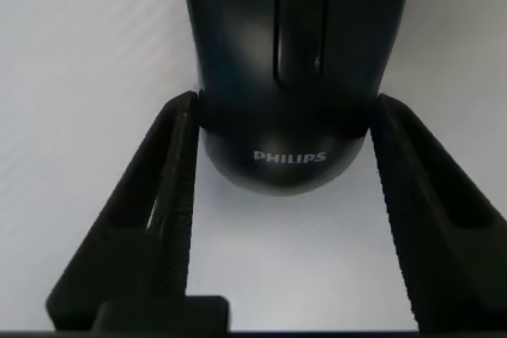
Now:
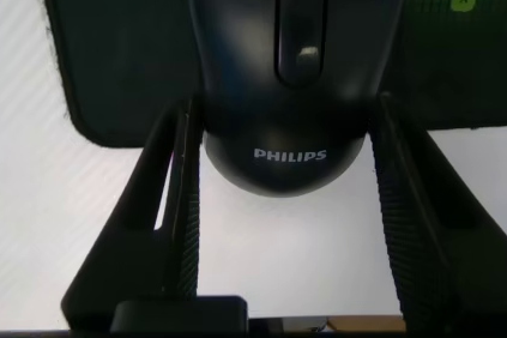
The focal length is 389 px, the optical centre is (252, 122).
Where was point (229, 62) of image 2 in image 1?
on the gripper
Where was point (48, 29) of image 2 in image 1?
out of view
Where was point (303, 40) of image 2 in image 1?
moved
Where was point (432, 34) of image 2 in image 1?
out of view
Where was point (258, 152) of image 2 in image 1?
on the gripper
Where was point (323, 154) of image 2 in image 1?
on the gripper
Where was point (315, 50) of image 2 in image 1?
moved
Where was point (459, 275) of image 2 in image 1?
on the gripper
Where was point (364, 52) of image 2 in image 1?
on the gripper
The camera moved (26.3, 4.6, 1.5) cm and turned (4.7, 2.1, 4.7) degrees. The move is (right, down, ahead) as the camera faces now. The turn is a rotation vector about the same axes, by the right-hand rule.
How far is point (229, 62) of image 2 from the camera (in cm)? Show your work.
Match in image 1: it moves with the camera, so can't triangulate
Estimated depth ≈ 10.0 cm
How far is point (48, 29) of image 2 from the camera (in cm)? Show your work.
Match in image 1: out of view, so can't triangulate
Estimated depth ≈ 14.6 cm
